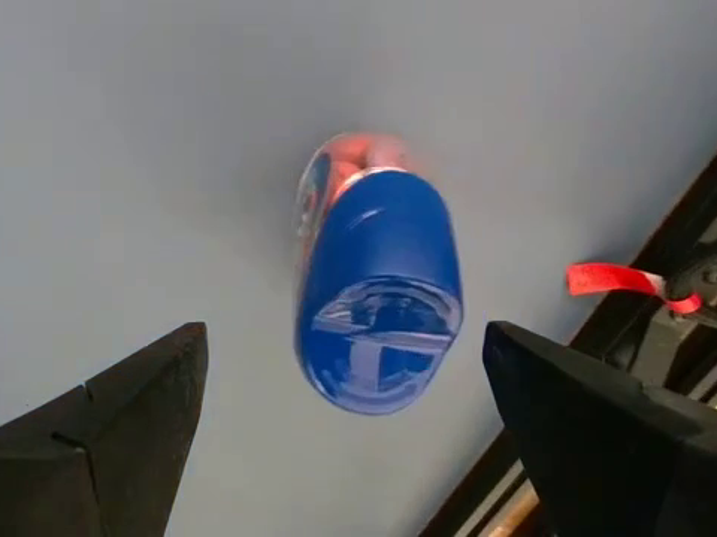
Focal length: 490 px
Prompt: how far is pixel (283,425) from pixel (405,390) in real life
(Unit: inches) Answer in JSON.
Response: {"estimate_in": 5.7}

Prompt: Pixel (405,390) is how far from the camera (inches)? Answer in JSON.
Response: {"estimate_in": 4.6}

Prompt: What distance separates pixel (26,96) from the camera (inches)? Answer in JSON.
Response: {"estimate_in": 6.5}

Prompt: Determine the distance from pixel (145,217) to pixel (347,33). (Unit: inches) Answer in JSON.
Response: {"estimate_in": 4.1}

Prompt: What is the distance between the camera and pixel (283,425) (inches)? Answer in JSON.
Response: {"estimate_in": 9.6}

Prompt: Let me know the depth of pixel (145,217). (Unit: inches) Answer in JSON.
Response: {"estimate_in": 7.4}

